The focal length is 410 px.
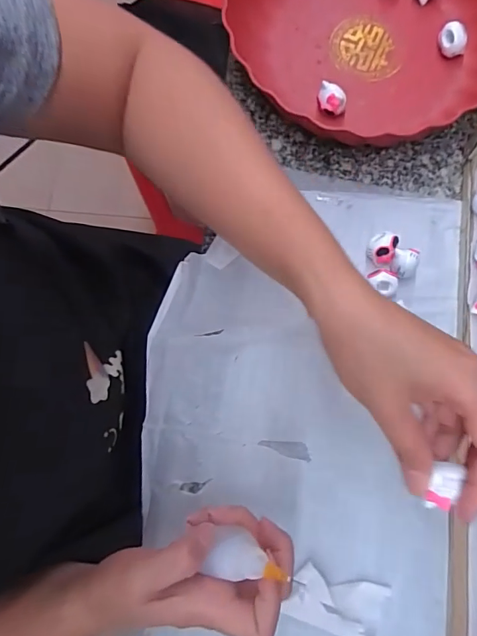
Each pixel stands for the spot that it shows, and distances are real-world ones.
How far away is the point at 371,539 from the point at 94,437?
0.208 m

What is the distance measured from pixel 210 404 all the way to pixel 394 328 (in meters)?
0.182

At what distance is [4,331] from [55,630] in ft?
0.567

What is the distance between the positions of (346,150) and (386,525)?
310mm

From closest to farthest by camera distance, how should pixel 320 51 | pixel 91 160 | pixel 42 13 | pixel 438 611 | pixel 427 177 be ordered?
1. pixel 42 13
2. pixel 438 611
3. pixel 427 177
4. pixel 320 51
5. pixel 91 160

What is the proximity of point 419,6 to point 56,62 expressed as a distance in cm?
35.8

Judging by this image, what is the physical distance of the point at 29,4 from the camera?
218 millimetres

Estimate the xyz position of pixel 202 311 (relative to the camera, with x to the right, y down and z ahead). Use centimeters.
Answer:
(-2.3, -0.3, 33.2)

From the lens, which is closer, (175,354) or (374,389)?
(374,389)

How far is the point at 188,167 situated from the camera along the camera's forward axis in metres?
0.257

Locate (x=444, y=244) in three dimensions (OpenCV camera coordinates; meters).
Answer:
(0.179, -0.062, 0.329)

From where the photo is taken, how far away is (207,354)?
325 mm

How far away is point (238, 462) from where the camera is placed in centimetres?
30.7

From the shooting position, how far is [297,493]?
0.295 metres

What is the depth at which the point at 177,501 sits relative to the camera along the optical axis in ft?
1.016

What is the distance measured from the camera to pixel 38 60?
0.224m

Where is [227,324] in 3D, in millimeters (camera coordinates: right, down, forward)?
(-4, 7, 326)

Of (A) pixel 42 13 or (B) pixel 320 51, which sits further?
(B) pixel 320 51

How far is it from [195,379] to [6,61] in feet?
0.697

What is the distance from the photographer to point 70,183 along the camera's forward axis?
76.5 cm

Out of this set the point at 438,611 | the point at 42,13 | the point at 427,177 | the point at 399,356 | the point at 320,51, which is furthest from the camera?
the point at 320,51

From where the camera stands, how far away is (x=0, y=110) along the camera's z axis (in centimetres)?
23.1
